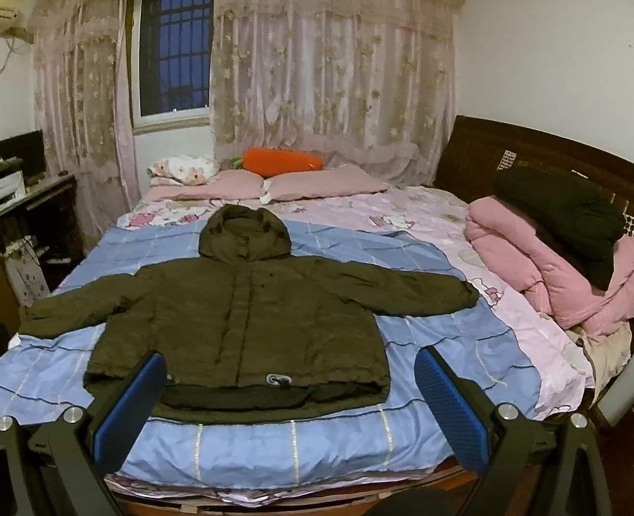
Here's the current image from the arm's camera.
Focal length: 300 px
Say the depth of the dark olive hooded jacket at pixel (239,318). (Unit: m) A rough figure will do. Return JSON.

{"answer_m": 0.6}

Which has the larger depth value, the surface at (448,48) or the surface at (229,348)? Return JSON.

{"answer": "surface at (448,48)"}

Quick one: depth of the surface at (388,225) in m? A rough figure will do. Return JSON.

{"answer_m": 1.2}

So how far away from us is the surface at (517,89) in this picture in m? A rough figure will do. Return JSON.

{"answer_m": 1.2}

